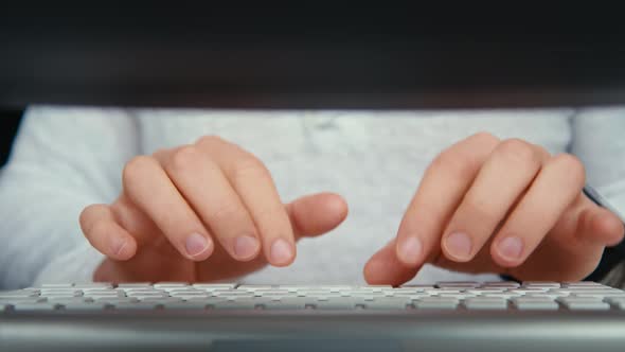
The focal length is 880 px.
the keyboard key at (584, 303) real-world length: 16 millimetres
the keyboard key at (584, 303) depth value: 275 millimetres
